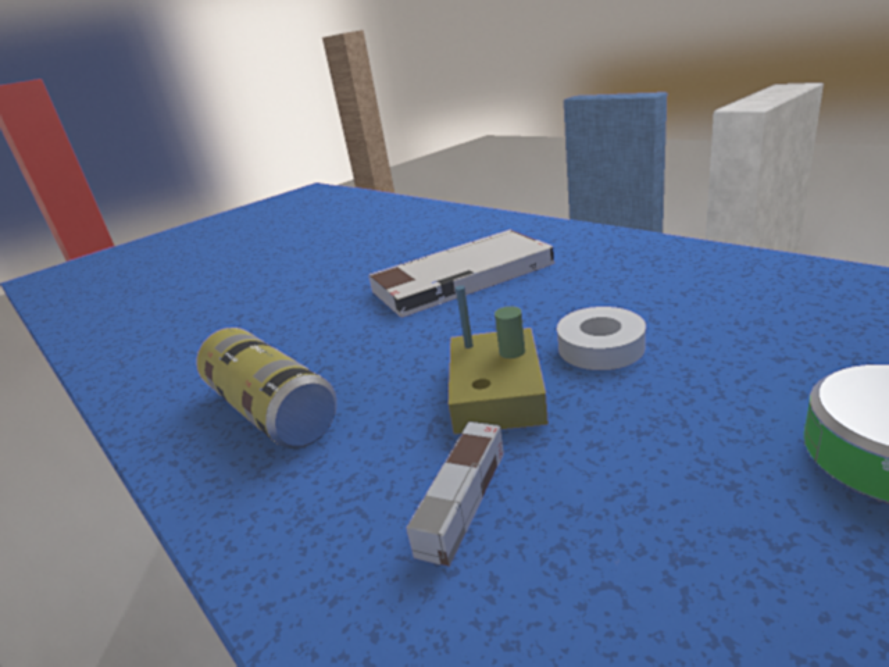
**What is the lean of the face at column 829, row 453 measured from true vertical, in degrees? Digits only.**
0

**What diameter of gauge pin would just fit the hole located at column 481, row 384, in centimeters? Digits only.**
1.3

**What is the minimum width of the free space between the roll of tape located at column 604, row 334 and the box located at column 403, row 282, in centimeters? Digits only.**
13.3

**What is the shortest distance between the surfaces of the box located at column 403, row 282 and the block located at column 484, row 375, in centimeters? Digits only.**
11.1

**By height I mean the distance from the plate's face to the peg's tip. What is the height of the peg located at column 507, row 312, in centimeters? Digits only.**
3.3

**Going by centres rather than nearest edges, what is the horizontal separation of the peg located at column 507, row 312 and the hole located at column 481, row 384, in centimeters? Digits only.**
4.5

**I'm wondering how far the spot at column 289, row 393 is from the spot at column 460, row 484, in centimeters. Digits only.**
13.4

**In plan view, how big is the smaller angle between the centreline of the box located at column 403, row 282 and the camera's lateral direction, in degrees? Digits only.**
27

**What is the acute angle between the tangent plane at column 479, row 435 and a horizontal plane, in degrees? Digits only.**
0

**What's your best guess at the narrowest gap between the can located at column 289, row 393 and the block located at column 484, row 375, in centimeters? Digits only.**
8.0

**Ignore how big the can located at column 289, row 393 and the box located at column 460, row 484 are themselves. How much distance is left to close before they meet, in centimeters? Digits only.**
10.1

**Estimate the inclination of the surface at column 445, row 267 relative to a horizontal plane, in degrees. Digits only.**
0

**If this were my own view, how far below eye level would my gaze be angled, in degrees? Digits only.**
28

